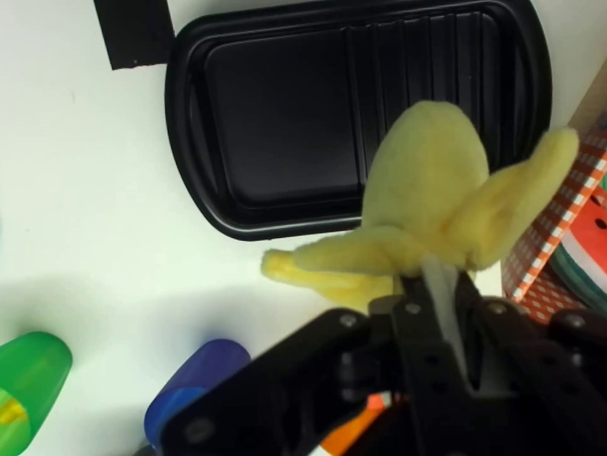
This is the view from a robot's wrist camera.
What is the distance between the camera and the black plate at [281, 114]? Estimated at 0.342 metres.
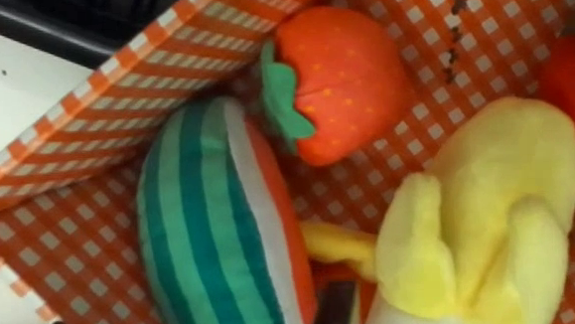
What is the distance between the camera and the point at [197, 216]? Estimated at 0.242 metres.
